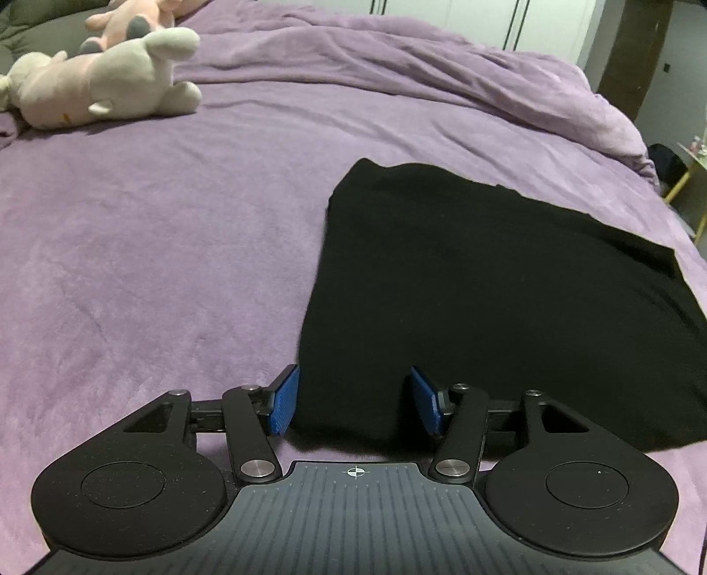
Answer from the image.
Tell me which of the spot at 366,194 and the purple bed at 154,265 is more distant from the lens. Reply in plain English.
Answer:
Probably the spot at 366,194.
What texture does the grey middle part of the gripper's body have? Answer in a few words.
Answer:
Parallel ridges running lengthwise
The folded black garment at 507,287 to the purple bed at 154,265, how far? In cm, please. Reply in plain English.
Answer:
My estimate is 24.2 cm.
Estimate the distance from the camera to the folded black garment at 507,287. In cm, please. Reply in plain English.
Answer:
About 20.5 cm from the camera.
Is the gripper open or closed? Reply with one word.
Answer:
Open
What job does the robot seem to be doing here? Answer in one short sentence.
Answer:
It seems to be folding or handling a piece of black cloth on a bed.
Now determine: the spot at 119,63 or the spot at 348,530, which is farther from the camera? Reply in plain English.
Answer:
Looks like the spot at 119,63.
